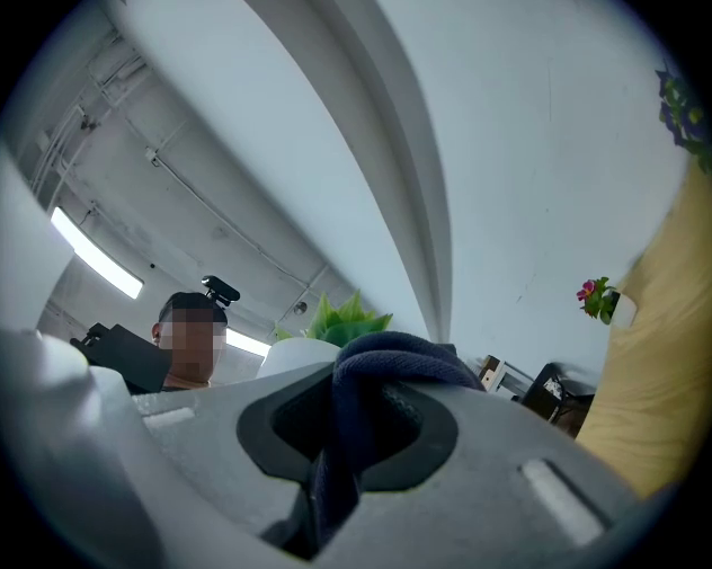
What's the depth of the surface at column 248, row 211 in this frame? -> The distance between the lens and the surface at column 248, row 211 is 1563 millimeters.
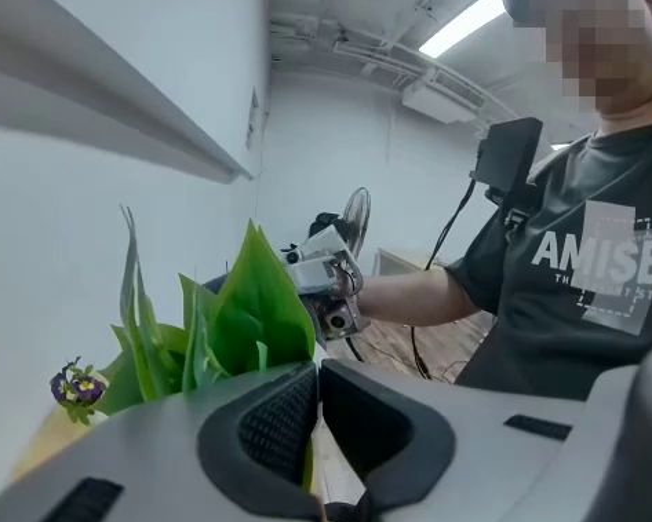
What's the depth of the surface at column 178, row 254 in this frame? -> The distance between the lens and the surface at column 178, row 254 is 932 millimeters.
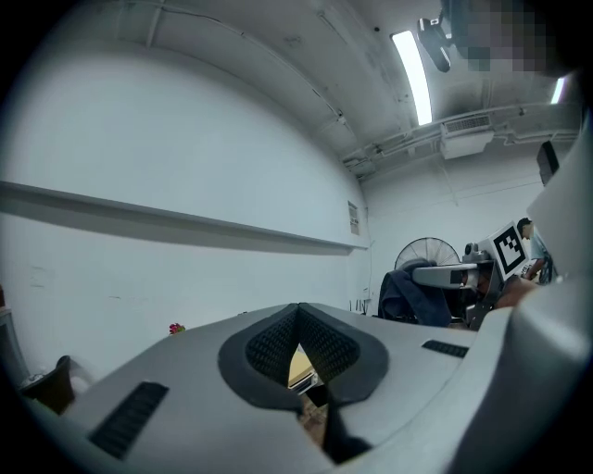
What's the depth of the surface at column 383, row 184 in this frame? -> The distance between the lens and the surface at column 383, row 184 is 2528 millimeters.
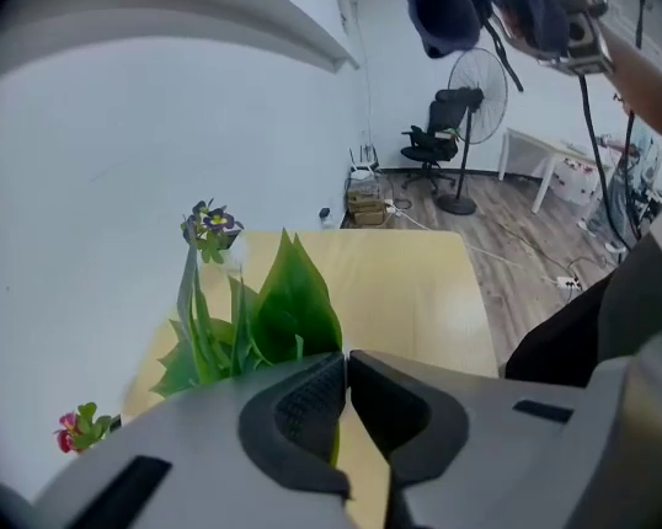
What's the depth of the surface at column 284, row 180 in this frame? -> The distance between the lens and the surface at column 284, row 180 is 777 millimeters.
